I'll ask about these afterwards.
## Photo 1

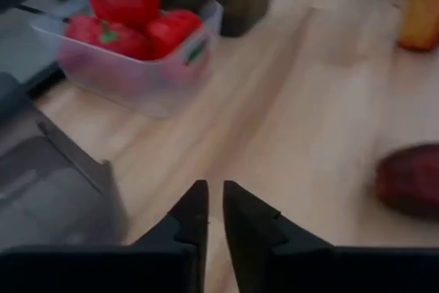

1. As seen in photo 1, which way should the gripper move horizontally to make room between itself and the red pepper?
right
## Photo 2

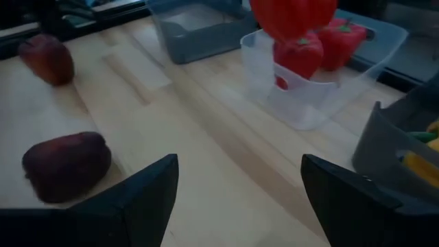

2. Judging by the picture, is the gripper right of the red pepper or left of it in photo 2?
left
